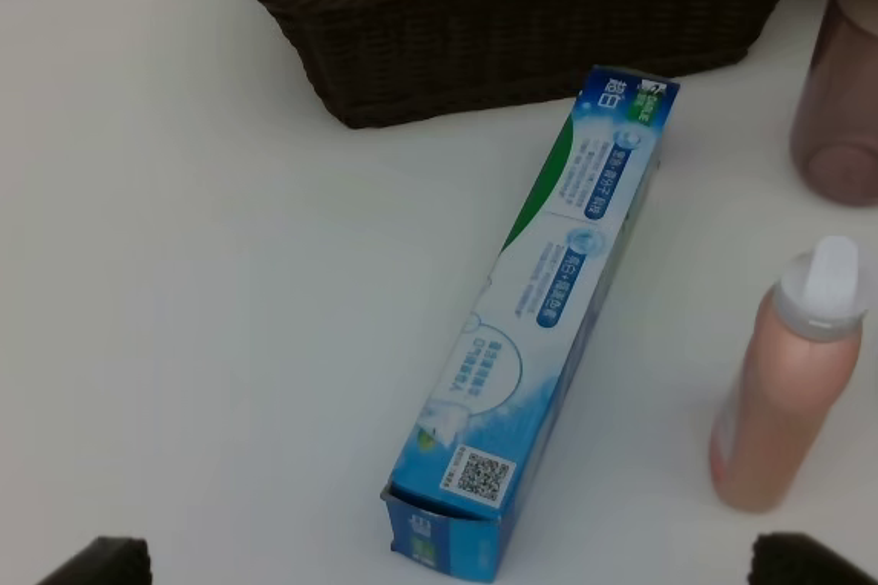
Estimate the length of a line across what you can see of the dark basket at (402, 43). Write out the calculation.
Real size ≈ 23.9 cm
Edges: (294, 46), (748, 46)
Size in pixels = 748 - 294 = 454 px
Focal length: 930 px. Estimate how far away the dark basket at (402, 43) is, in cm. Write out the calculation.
Depth = focal length × real size / size in pixels = 930 × 23.9 / 454 = 49.0 cm
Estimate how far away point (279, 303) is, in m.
0.433
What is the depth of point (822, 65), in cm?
41.4
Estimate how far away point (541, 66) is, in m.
0.483
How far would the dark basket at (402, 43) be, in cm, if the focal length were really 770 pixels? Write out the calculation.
Depth = focal length × real size / size in pixels = 770 × 23.9 / 454 = 40.5 cm
